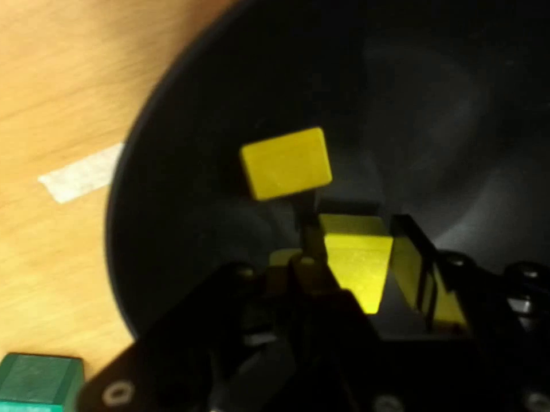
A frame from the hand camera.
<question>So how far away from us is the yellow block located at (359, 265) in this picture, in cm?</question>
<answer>15.5 cm</answer>
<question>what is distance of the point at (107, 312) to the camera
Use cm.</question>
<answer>20.8 cm</answer>
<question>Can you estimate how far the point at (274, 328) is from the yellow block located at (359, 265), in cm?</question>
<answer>4.9 cm</answer>
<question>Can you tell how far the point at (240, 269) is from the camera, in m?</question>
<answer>0.118 m</answer>
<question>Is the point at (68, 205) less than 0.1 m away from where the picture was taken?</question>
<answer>No</answer>
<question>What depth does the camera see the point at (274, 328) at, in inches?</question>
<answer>4.7 in</answer>
